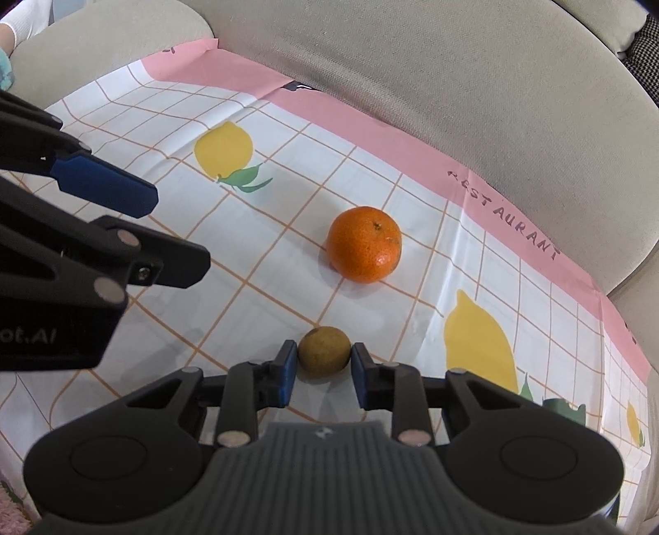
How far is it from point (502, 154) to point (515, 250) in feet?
0.428

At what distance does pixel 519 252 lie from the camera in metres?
0.265

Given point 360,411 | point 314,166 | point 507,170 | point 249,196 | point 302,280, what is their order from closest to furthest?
point 360,411, point 302,280, point 249,196, point 314,166, point 507,170

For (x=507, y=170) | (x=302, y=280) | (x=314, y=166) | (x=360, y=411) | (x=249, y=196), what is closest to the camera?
(x=360, y=411)

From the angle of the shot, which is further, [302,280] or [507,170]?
[507,170]

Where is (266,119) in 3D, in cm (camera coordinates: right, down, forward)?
(-5.4, -14.4, 25.3)

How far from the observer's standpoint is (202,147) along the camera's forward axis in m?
0.217

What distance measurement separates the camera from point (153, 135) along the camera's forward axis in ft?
0.709

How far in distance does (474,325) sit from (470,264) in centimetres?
5.5

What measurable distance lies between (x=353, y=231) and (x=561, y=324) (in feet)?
0.774

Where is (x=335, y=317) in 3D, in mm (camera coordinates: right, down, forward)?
(6, 24, 181)

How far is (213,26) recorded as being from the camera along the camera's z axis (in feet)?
1.120

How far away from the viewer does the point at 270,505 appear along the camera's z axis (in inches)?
1.44

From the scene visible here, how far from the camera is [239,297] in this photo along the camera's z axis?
173mm

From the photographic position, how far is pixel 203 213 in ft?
0.628

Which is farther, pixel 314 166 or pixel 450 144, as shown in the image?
pixel 450 144

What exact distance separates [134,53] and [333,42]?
263 millimetres

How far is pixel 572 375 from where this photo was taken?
21.0cm

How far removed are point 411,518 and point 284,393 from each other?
0.239ft

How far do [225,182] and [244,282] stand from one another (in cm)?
8.0

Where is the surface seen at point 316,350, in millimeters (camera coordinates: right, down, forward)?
(-4, 34, 139)

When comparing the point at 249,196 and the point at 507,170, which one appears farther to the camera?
the point at 507,170

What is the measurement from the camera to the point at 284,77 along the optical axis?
305 millimetres
